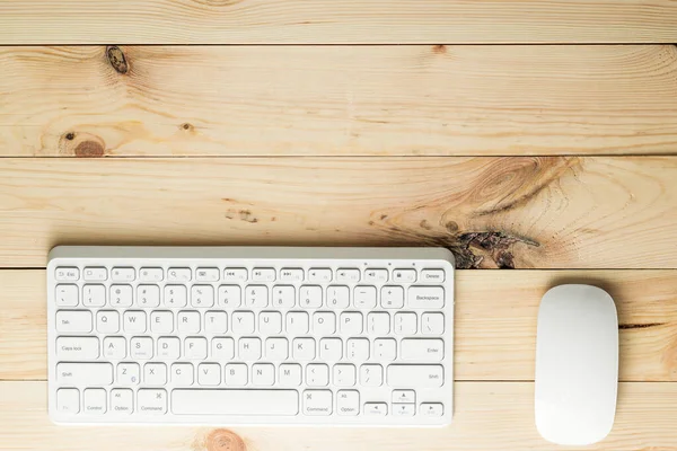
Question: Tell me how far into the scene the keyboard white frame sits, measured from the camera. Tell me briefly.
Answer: Maybe 72.1 cm.

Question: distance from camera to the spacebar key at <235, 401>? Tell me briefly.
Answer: It's roughly 72.7 cm from the lens.

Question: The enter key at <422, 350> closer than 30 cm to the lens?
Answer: no

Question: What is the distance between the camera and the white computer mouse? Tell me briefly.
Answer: I'd estimate 70.2 cm.

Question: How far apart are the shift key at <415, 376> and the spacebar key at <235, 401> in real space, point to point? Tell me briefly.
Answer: Around 13.1 cm, point to point.

